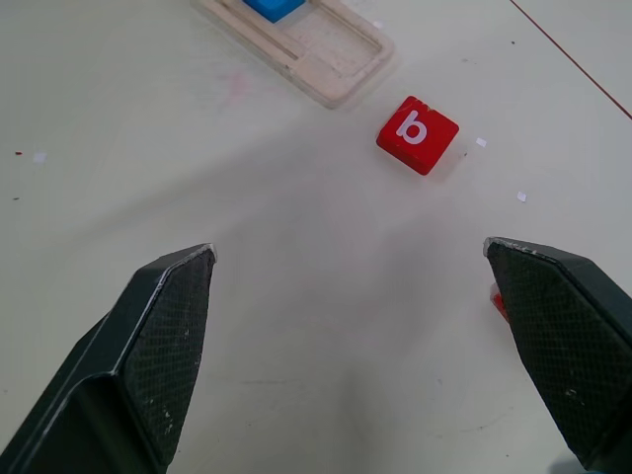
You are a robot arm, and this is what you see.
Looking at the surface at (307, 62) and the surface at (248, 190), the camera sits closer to the surface at (248, 190).
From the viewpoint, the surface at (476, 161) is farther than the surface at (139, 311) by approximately 14 cm.
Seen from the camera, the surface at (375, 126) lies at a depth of 20 cm.
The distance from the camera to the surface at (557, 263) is 7 cm.
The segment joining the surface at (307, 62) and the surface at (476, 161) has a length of 11 cm.
